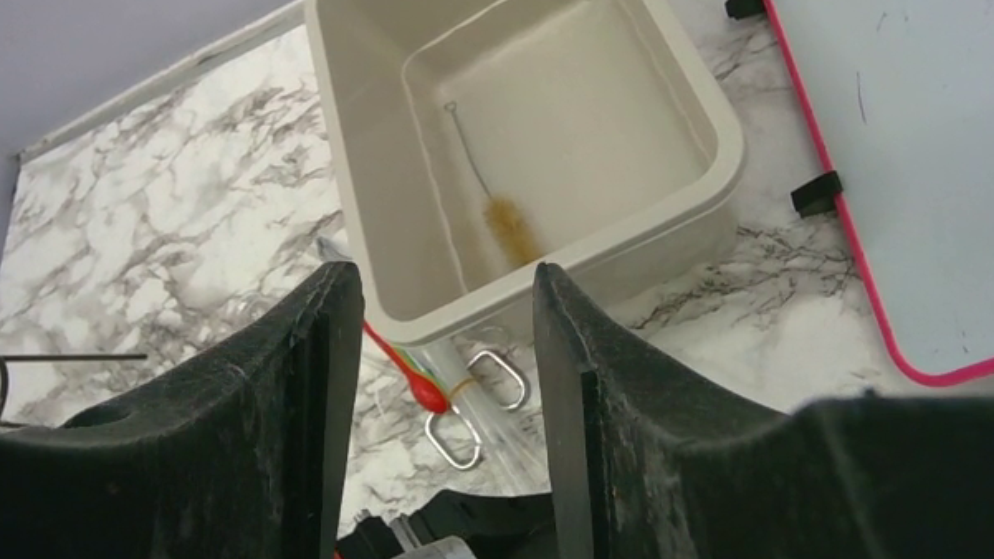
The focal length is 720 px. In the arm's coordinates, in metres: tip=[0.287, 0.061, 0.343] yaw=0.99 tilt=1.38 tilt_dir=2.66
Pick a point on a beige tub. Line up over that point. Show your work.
Beige tub: pixel (493, 10)
Going straight down, the gripper lands at: (738, 452)
Error right in the picture ≈ -0.121 m
Error up in the picture ≈ 0.333 m
Picture right, in the arm's axes = (cos(yaw), sin(yaw)) = (cos(0.99), sin(0.99)) = (0.549, 0.836)
Picture up, in the arm's axes = (-sin(yaw), cos(yaw)) = (-0.836, 0.549)
Move = error right * picture right + error up * picture up = -0.121 * (0.549, 0.836) + 0.333 * (-0.836, 0.549) = (-0.345, 0.082) m
New position = tip + move = (0.287, 0.061) + (-0.345, 0.082) = (-0.058, 0.143) m
Distance to move = sqrt((-0.345)^2 + 0.082^2) = 0.355 m
Lined up already (within 0.02 m)? 0.355 >= 0.02, so no
